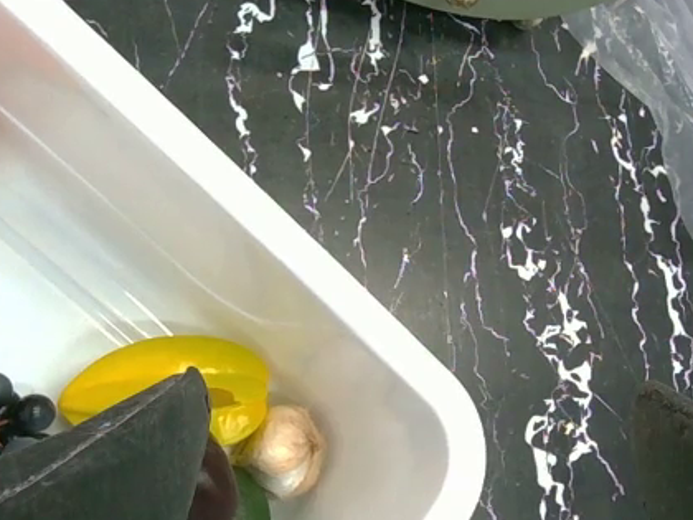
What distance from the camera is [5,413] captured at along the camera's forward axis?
13.59 inches

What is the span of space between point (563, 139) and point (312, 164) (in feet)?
0.633

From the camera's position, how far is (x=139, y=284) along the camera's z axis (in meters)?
0.390

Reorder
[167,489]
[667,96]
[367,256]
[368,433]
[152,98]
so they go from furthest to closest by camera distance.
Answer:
[667,96], [367,256], [368,433], [152,98], [167,489]

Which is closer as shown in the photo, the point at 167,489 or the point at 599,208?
the point at 167,489

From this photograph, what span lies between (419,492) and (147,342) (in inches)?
6.02

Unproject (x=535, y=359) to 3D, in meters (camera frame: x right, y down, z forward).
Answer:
(0.128, 0.067, 0.470)

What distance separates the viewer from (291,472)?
0.363 m

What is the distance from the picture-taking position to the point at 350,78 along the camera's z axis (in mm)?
468

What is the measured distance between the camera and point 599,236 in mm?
507

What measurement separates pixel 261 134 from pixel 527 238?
19.1 centimetres

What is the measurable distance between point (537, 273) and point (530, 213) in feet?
0.139

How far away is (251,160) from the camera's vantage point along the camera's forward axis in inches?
17.14

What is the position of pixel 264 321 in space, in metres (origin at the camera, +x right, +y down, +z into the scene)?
(-0.038, 0.030, 0.347)

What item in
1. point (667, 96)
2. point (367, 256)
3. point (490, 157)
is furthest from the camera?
point (667, 96)

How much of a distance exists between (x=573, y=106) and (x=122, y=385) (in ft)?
1.211

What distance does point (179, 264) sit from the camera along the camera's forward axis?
1.207ft

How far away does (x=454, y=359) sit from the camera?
0.451 m

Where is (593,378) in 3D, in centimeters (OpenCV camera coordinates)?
(17.3, 8.3, 48.1)

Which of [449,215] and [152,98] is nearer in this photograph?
[152,98]

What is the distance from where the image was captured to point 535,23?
0.517 metres

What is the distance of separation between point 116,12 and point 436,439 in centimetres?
30.5
